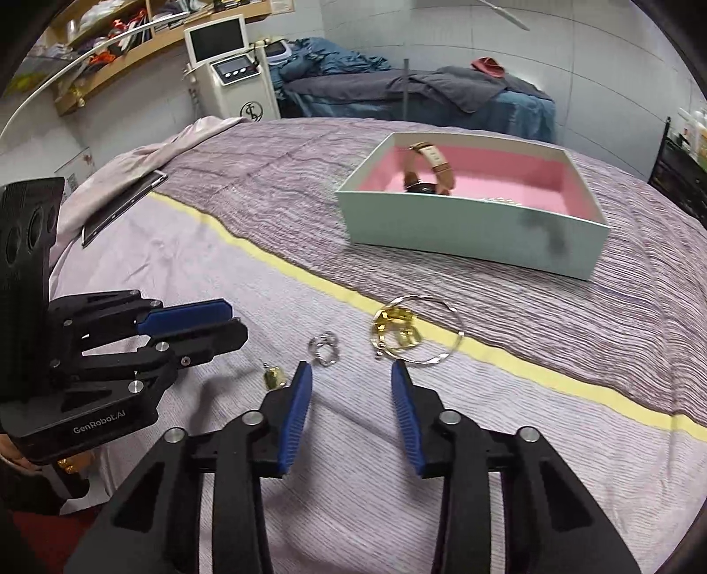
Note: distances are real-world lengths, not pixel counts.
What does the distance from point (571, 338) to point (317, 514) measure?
0.165 m

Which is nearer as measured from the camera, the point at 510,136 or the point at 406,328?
the point at 406,328

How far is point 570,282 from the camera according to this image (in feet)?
0.481

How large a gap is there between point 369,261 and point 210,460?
0.167 metres

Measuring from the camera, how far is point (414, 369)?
137mm

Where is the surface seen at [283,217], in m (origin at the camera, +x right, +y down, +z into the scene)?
(-0.069, -0.081, 0.257)

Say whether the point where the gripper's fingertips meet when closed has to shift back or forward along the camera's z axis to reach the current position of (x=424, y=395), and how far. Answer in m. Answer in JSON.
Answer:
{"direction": "back", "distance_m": 0.038}

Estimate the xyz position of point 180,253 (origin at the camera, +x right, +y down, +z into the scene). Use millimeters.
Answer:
(-183, -47, 244)

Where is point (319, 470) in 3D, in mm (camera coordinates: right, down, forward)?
(-16, 80, 107)

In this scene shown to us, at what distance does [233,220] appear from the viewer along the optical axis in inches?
10.58

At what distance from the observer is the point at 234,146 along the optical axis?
461 mm

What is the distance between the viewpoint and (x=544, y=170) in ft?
0.692

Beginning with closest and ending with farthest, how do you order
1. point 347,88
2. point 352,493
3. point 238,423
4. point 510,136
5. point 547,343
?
point 238,423 → point 352,493 → point 547,343 → point 510,136 → point 347,88

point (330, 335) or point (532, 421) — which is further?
point (330, 335)

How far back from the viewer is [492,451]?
0.063 metres

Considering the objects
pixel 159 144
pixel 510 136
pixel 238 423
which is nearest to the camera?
pixel 238 423

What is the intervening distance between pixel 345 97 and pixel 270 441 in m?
1.362

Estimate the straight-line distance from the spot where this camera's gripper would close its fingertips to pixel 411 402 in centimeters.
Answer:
4.5

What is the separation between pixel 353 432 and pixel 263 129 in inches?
24.95

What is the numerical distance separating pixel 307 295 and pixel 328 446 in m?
0.106

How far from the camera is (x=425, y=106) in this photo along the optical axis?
2.261 ft

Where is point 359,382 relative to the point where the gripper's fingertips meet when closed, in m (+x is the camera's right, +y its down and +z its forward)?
(0.002, 0.008, 0.008)

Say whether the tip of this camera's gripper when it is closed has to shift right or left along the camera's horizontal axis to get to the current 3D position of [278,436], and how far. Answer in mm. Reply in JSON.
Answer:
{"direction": "left", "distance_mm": 24}

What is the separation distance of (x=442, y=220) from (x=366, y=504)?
0.552 ft

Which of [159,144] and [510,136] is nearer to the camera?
[510,136]

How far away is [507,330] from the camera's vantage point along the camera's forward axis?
0.454 feet

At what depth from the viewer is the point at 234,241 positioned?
0.810ft
